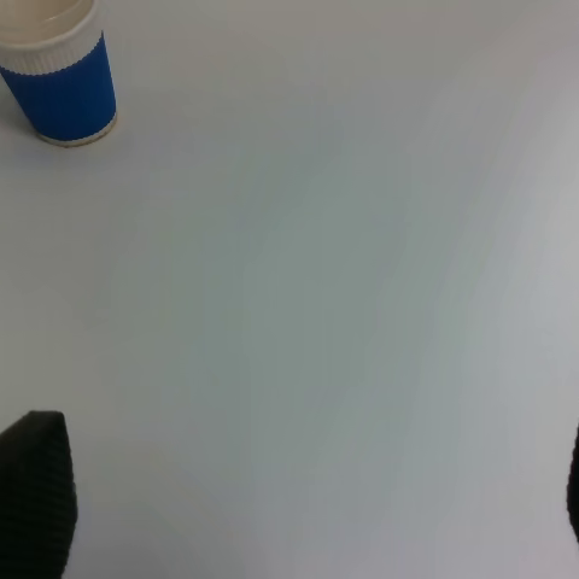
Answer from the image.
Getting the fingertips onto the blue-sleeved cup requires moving 14.7 cm to the left, 4.6 cm up and 33.5 cm forward.
